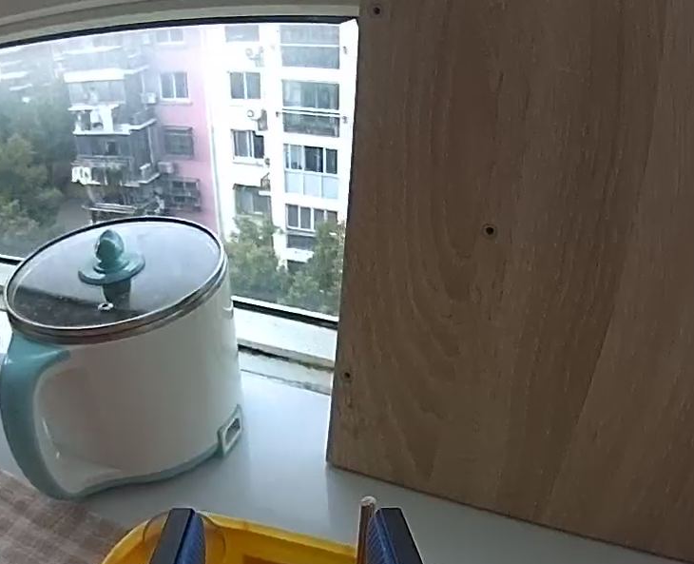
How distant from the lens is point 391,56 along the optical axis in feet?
1.07

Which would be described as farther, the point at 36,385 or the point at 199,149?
the point at 199,149

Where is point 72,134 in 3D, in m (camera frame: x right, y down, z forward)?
(-0.283, -0.165, 0.559)

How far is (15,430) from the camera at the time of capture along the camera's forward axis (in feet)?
1.06

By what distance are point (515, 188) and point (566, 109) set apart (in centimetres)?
5.6

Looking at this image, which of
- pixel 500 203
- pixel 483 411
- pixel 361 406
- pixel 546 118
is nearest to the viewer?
pixel 546 118

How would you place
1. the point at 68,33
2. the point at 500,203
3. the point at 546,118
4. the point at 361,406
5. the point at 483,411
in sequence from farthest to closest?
the point at 68,33 → the point at 361,406 → the point at 483,411 → the point at 500,203 → the point at 546,118

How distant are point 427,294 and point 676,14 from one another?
0.763ft

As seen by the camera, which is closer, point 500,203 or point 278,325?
point 500,203

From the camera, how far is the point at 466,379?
1.241 feet

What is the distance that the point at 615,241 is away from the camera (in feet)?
1.03

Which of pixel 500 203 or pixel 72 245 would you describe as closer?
pixel 500 203

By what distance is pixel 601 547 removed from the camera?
377 millimetres

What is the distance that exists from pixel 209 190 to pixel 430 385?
0.29m

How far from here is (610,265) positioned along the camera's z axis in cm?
32.1

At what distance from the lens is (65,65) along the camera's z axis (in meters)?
0.52

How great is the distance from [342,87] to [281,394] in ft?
0.89

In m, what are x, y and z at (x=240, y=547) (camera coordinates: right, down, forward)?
(-0.046, 0.117, 0.236)

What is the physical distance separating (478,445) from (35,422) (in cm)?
29.8

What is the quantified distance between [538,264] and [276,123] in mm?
263

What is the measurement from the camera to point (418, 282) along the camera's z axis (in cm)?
36.8

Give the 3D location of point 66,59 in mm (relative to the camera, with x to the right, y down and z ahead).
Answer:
(-273, -235, 513)

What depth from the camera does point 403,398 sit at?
1.309 feet
